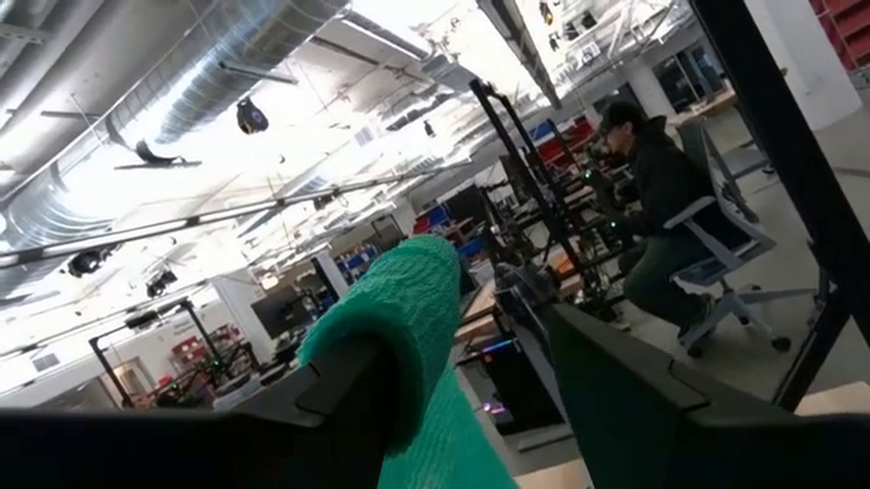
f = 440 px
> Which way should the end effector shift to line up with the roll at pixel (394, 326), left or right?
Left.
